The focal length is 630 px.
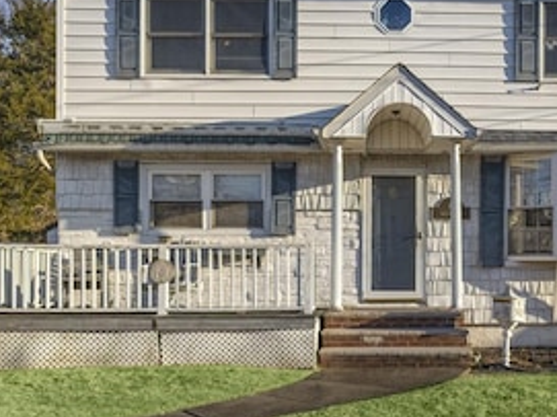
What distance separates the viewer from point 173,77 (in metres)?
10.1

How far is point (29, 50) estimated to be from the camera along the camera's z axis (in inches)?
948

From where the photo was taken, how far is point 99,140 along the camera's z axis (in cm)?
969

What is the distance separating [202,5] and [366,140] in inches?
130

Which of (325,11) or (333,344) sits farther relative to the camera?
(325,11)

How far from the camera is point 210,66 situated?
10114 millimetres

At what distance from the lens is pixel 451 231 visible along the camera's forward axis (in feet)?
29.6

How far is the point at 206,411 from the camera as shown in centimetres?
582

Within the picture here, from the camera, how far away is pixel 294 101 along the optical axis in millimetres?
9809

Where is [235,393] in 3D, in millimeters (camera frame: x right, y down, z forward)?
(-420, 1904, 6466)

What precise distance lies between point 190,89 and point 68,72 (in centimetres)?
178

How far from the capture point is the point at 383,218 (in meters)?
9.49

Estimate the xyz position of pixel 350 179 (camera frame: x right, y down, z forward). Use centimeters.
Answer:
(111, -42, 945)

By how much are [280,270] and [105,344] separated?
2385 millimetres

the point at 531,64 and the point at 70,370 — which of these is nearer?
the point at 70,370

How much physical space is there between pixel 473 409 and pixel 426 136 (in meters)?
4.39

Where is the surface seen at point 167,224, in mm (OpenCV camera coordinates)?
(-1581, 278, 9849)

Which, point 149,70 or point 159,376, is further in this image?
point 149,70

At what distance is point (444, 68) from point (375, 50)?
1101 mm

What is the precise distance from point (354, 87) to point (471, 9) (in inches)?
85.0

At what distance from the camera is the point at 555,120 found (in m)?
9.22
